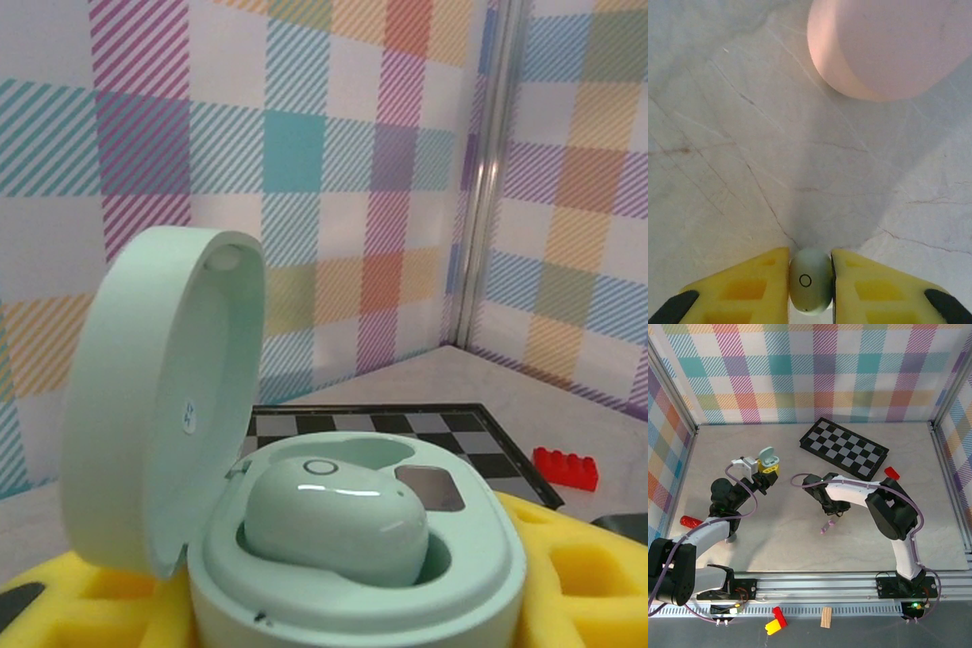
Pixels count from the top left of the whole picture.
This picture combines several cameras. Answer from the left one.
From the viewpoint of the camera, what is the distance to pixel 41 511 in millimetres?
463

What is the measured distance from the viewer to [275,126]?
1.908 ft

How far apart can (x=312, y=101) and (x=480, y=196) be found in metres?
0.37

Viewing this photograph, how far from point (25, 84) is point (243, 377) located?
0.44 metres

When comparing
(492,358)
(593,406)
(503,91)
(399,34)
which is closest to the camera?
(399,34)

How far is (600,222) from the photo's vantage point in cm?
75.4

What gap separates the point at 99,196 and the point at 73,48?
11.7 centimetres

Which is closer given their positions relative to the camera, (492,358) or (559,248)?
(559,248)

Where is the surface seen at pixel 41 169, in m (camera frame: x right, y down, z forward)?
(-0.231, -0.127, 0.445)

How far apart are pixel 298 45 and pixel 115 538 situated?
0.61 metres

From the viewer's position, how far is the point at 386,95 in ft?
2.23

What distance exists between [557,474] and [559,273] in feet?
1.27

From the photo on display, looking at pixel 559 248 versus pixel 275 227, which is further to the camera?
pixel 559 248

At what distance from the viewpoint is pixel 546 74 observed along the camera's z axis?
0.77 metres

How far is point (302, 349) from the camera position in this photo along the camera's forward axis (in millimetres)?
706

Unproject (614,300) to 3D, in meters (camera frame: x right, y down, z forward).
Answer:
(0.429, -0.035, 0.756)

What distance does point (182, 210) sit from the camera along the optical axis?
538 mm

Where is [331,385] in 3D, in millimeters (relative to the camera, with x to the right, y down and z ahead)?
(12, 89, 768)

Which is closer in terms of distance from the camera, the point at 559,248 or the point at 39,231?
the point at 39,231

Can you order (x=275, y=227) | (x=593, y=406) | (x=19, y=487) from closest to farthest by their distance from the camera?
(x=19, y=487), (x=275, y=227), (x=593, y=406)

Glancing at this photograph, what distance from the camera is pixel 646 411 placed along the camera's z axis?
0.75 m

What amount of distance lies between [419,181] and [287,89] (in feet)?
0.89

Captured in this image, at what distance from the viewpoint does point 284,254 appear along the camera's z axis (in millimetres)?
642
